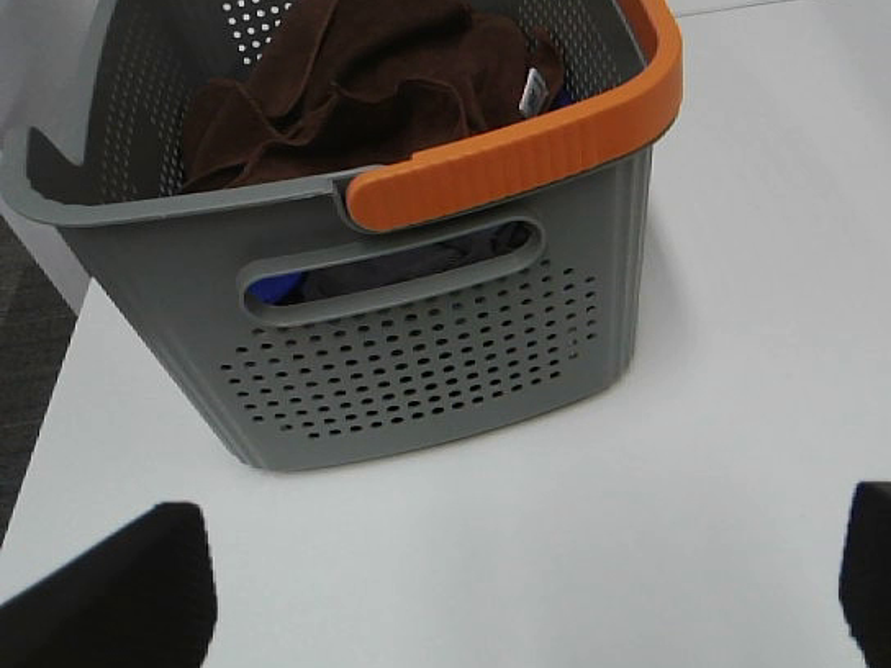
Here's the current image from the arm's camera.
[request] What is the two-direction offset between the gripper axis and the grey basket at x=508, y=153?
[reply] Left: 2 mm, up: 32 mm.
[request] how far forward along the approach axis is the grey basket relative to the finger tips
[reply] ~187 mm.
